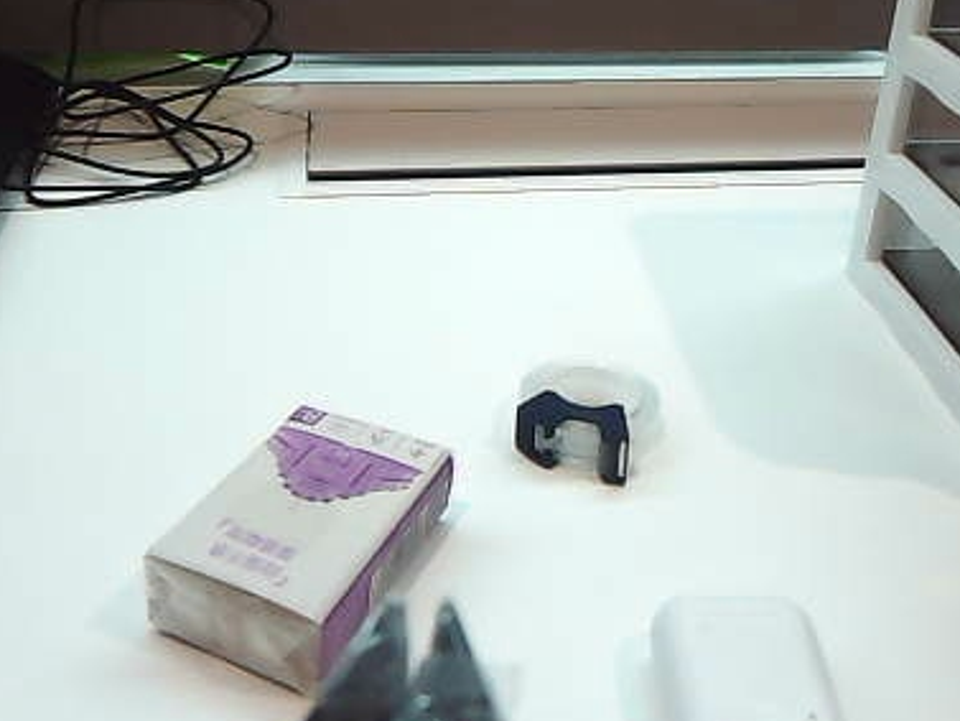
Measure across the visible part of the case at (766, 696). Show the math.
Real size ≈ 4.5 cm
Edges: (653, 696), (836, 696)
Size in the image = 836 - 653 = 183 px
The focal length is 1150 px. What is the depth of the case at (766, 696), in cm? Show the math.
Distance from the camera = focal length × real size / size in the image = 1150 × 4.5 / 183 = 28.3 cm
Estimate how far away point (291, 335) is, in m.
0.443
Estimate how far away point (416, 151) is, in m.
0.608
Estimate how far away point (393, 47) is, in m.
0.684
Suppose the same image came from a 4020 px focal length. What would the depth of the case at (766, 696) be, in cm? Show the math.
Distance from the camera = focal length × real size / size in the image = 4020 × 4.5 / 183 = 98.9 cm
